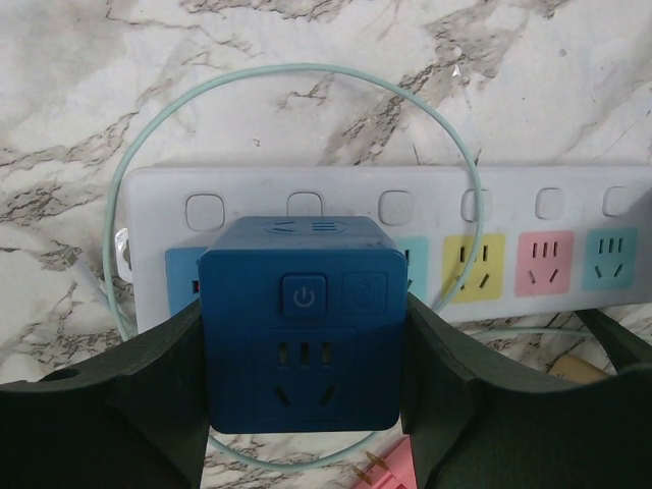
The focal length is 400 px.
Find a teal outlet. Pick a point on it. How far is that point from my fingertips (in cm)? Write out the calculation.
Where the fingertips would meet: pixel (311, 300), depth ≈ 14.9 cm
Teal outlet: pixel (609, 257), depth ≈ 21.6 cm
Forward = object depth − fingertip depth = 21.6 − 14.9 = 6.7 cm
Right of the fingertips ≈ 16.0 cm
Down from the fingertips ≈ -1.5 cm
Distance = √(forward² + right² + down²) = √(6.7² + 16.0² + (-1.5)²) = 17.4 cm
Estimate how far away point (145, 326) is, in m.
0.176
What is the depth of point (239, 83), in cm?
18.7
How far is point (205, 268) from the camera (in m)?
0.109
